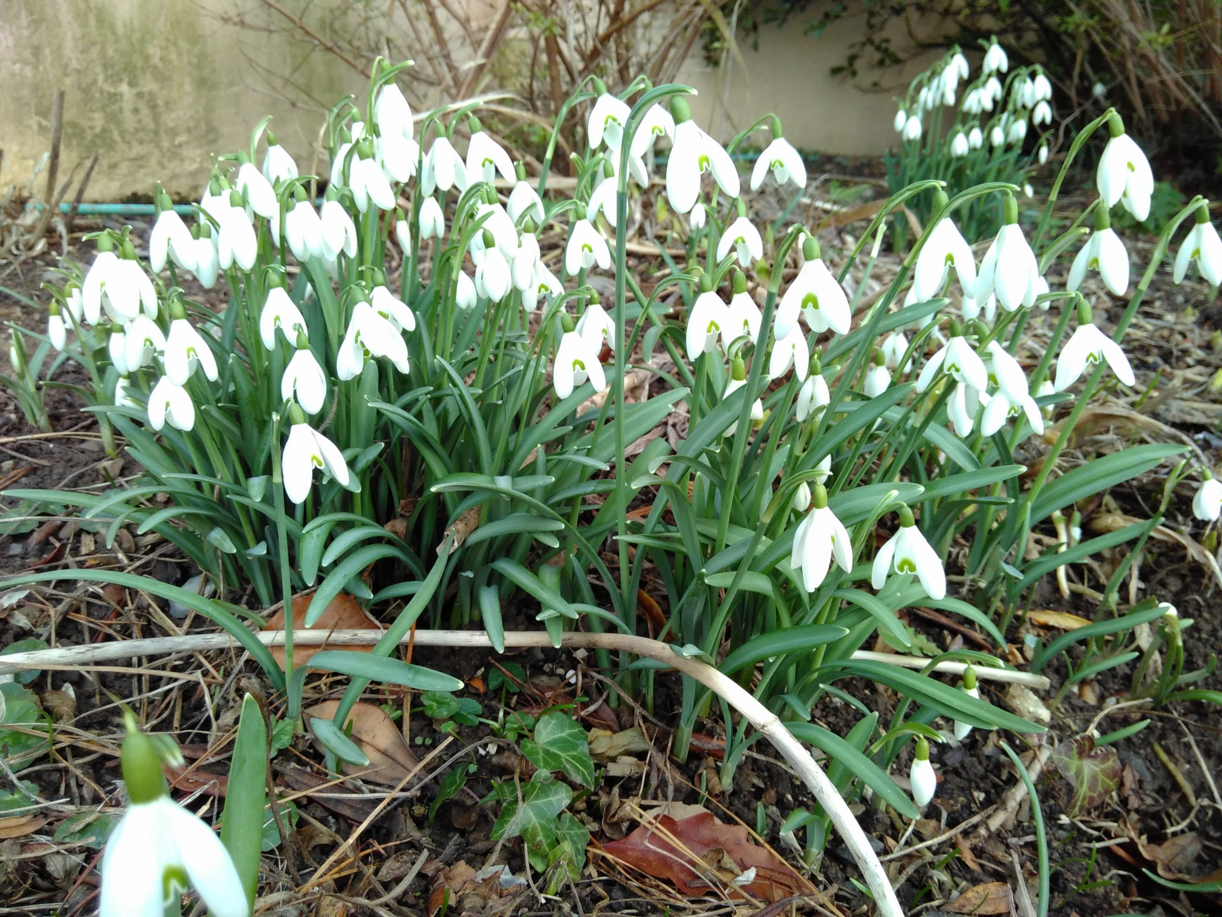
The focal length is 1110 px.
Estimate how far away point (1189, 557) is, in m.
0.47
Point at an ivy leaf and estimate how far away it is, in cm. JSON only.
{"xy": [561, 749], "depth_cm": 34.2}
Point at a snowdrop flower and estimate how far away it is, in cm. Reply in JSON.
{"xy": [1008, 264], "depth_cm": 30.9}
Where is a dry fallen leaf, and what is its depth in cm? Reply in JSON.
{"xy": [708, 858], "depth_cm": 33.0}
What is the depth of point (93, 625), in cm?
38.9
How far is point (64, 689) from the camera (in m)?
0.36
